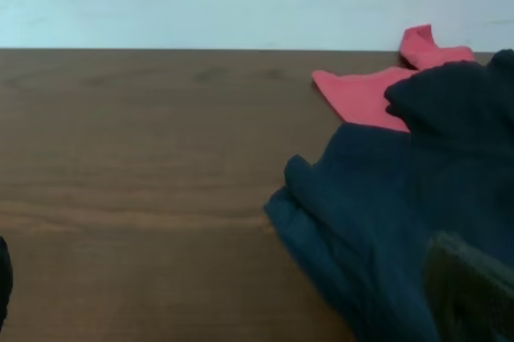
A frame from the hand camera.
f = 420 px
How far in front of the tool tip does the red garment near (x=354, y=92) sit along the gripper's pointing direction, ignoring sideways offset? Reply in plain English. 40.0 centimetres or so.
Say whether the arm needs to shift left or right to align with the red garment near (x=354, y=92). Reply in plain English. Easy: right.
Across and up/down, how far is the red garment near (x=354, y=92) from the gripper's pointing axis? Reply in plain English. It's 16.6 centimetres to the right and 11.3 centimetres down.
